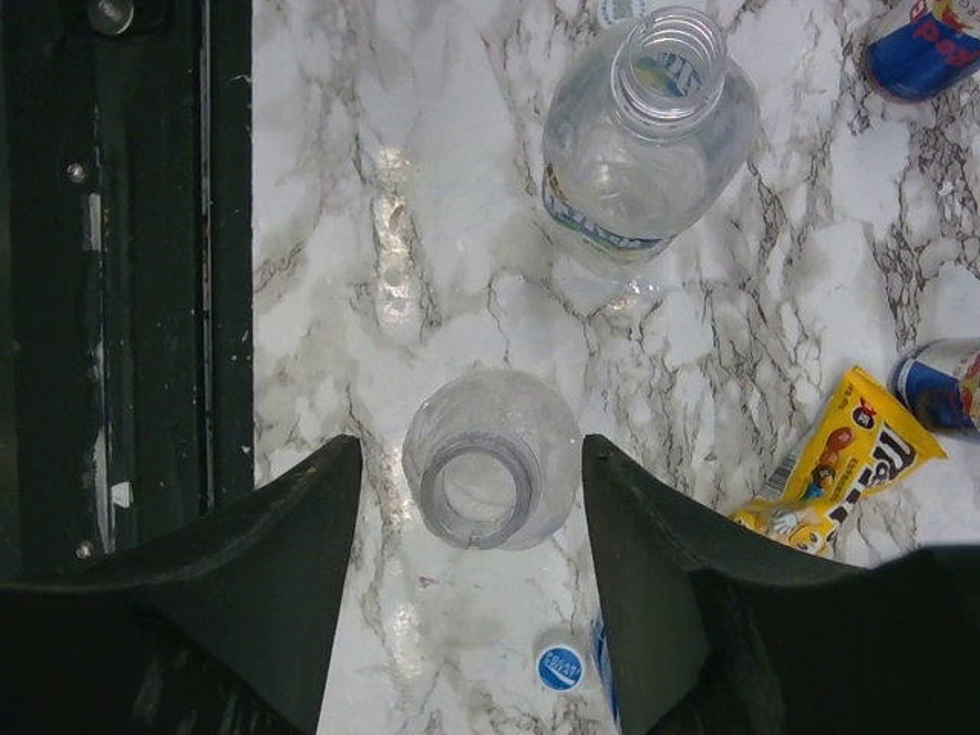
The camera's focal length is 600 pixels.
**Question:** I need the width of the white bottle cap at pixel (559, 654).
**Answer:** A grasp on the white bottle cap at pixel (559, 654) requires a jaw opening of about 2.9 cm.

